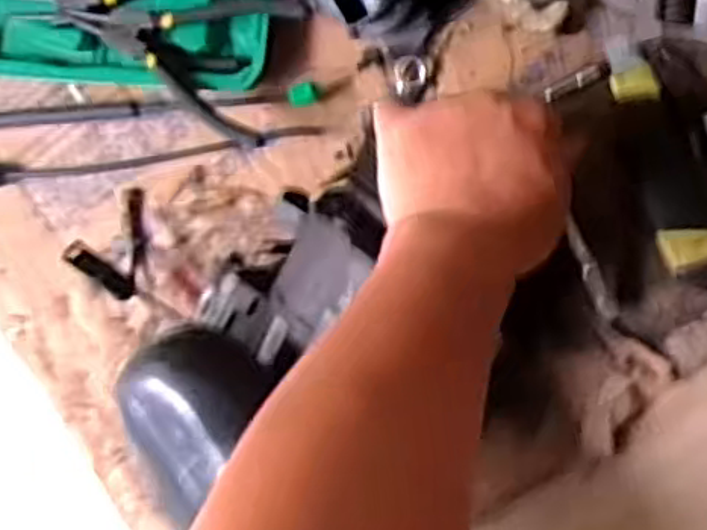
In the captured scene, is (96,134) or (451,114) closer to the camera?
(451,114)

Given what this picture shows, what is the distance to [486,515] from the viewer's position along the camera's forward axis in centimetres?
59.2

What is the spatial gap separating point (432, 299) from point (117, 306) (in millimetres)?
356

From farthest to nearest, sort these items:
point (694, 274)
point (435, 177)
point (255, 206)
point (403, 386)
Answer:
point (255, 206) → point (694, 274) → point (435, 177) → point (403, 386)

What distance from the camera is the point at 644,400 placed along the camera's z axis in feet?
1.847

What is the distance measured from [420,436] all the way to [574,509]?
0.317 metres

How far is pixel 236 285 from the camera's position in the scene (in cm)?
52.6

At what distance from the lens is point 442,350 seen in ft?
1.099

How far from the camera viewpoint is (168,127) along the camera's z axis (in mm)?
631

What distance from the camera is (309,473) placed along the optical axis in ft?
0.873

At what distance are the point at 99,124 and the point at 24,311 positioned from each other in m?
0.141

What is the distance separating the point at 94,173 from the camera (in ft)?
2.131

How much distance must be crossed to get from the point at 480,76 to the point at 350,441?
1.165 ft

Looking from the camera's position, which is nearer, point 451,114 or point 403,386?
point 403,386

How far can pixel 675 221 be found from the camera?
53.7 cm

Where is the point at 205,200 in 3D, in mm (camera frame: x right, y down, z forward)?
(-99, -44, 627)

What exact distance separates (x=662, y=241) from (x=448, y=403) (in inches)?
10.48

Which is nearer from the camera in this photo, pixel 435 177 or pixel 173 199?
pixel 435 177

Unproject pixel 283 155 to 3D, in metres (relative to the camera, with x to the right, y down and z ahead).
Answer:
(-0.045, -0.072, 0.606)

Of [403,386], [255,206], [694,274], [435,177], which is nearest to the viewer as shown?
[403,386]

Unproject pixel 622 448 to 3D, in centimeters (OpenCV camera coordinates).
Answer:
(16.8, 11.4, 57.2)

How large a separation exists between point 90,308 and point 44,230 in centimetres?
6.6

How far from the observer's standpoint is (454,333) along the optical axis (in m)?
0.343
